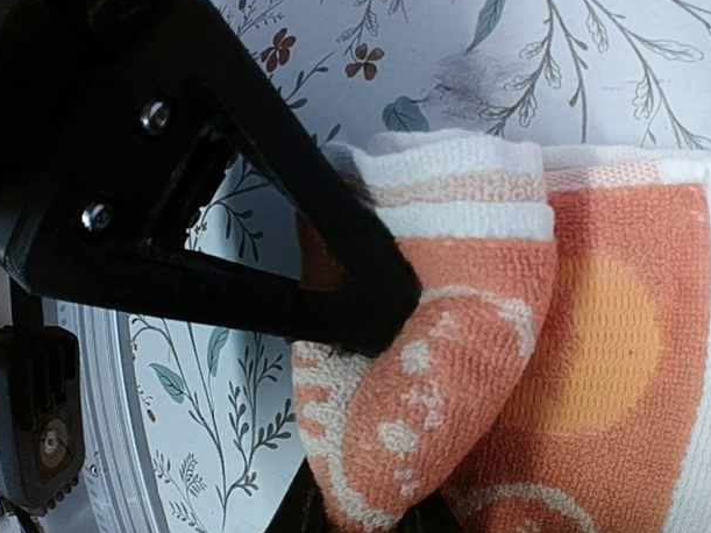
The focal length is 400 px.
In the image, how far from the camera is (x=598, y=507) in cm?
7.1

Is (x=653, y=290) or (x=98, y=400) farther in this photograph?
(x=98, y=400)

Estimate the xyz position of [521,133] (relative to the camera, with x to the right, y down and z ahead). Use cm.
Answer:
(4.4, -3.5, 9.5)

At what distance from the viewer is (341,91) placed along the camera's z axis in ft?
0.416

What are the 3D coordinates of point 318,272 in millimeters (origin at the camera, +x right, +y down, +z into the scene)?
(-9, 2, 101)

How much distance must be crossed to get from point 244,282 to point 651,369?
3.52 inches

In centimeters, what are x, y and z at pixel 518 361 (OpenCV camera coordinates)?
(3.0, 1.8, 6.8)

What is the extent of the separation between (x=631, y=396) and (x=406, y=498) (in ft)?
0.182

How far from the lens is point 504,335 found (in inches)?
2.62

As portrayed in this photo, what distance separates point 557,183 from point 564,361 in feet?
0.137

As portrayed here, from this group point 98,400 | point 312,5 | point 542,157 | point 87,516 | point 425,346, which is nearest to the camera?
point 425,346

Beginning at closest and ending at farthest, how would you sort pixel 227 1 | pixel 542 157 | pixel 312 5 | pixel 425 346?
pixel 425 346, pixel 542 157, pixel 312 5, pixel 227 1

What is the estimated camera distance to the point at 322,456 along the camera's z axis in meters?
0.068

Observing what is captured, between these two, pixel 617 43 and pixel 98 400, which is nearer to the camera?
pixel 617 43

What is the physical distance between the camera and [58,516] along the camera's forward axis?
12.86 inches

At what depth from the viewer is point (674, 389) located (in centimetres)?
6.6

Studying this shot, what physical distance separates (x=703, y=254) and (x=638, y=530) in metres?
0.067

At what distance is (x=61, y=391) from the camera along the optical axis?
9.3cm

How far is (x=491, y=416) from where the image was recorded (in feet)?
0.223

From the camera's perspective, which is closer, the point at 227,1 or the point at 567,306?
the point at 567,306

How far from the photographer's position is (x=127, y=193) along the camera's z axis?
63 millimetres

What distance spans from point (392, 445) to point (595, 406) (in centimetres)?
5.1
